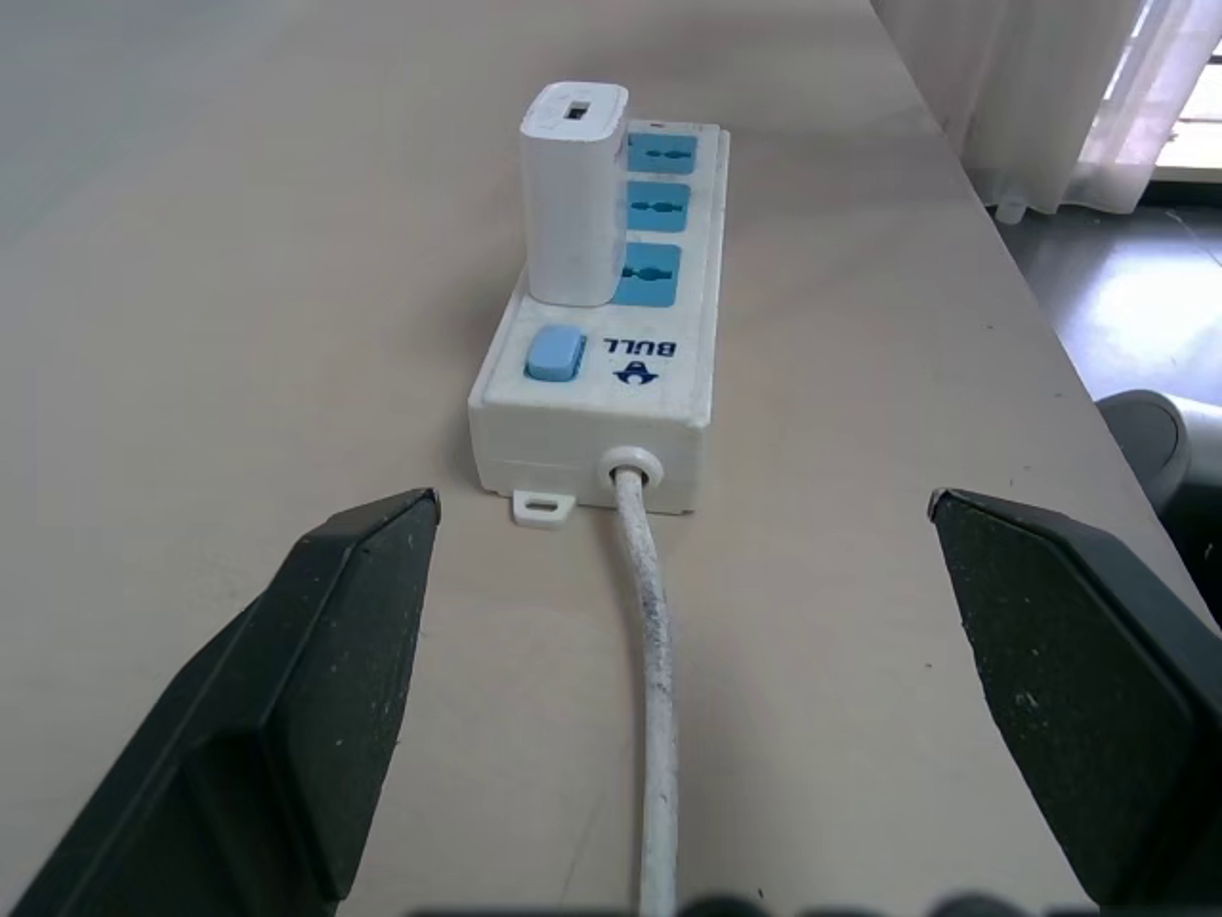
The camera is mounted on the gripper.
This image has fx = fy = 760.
Prompt: In terms of width, is the white charger at column 575, row 125 smaller than 0.041 metres? True or false?
Response: true

Prompt: In the picture, does the path from the power strip at column 583, row 392 to the white charger at column 575, row 125 go down or up?
Response: up

